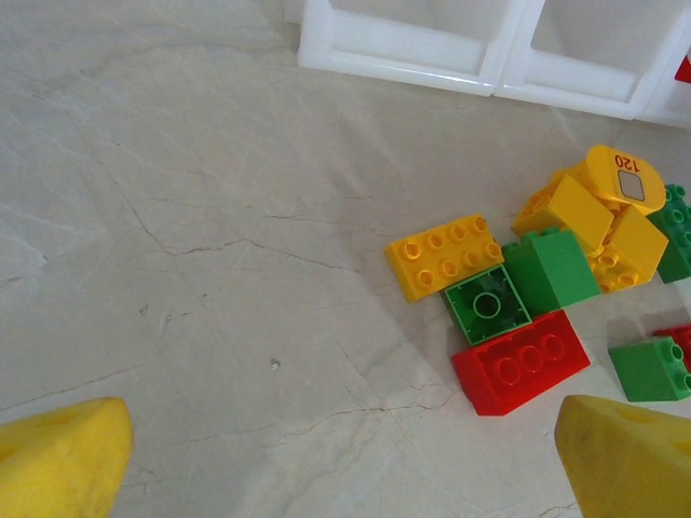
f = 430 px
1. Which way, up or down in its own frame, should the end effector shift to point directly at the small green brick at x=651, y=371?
It's down in the gripper's frame.
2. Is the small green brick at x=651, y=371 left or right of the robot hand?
Looks like right.
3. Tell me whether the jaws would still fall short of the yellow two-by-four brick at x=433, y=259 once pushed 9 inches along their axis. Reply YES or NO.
NO.
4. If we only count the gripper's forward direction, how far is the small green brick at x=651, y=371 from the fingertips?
Approximately 111 millimetres.
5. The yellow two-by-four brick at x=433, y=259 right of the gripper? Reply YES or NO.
YES.
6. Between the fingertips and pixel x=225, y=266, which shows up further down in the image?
In the image, the fingertips appear further down.
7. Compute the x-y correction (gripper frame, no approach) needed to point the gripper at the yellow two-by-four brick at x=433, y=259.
You'd move 48 millimetres right and 24 millimetres down.
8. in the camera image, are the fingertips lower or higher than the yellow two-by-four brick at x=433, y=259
In the camera image, the fingertips appear lower than the yellow two-by-four brick at x=433, y=259.
